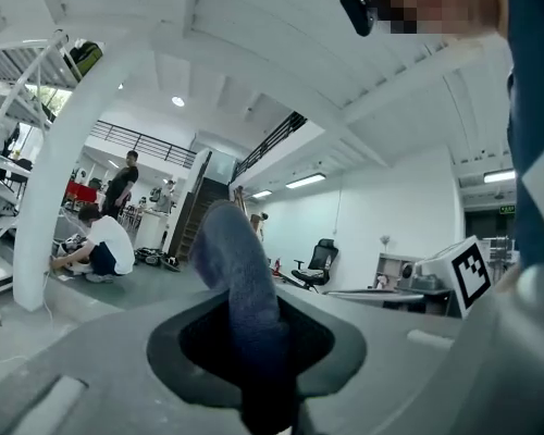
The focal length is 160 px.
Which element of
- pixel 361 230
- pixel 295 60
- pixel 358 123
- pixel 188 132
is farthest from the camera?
pixel 188 132

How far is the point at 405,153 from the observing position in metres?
2.142

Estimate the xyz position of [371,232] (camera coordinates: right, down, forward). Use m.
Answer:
(1.582, 0.248, 2.438)

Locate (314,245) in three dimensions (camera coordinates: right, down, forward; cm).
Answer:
(91.7, 59.5, 347.0)

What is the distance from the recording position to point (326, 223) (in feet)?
10.931

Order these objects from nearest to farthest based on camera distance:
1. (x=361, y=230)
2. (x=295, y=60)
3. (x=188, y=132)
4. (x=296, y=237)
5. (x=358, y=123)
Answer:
(x=295, y=60) → (x=358, y=123) → (x=361, y=230) → (x=296, y=237) → (x=188, y=132)

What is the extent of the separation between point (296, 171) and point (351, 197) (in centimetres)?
148.5

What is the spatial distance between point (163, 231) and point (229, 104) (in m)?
6.087

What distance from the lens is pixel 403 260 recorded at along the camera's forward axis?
1.838 metres

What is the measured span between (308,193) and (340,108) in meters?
2.495

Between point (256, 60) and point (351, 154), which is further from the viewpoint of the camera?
point (351, 154)

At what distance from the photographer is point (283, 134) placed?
3.776 m

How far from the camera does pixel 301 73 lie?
1408 millimetres

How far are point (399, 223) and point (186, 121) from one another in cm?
821.2

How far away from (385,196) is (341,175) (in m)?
1.161

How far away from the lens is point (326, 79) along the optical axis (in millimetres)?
1423

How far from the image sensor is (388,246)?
6.980ft

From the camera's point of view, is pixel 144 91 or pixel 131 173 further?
pixel 144 91

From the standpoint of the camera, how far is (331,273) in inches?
113.32

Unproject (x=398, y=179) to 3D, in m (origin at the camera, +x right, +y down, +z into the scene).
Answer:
(1.971, -0.546, 2.195)

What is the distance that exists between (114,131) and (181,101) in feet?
10.764

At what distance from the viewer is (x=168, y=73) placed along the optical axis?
4.104 metres

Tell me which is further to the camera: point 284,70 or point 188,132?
point 188,132
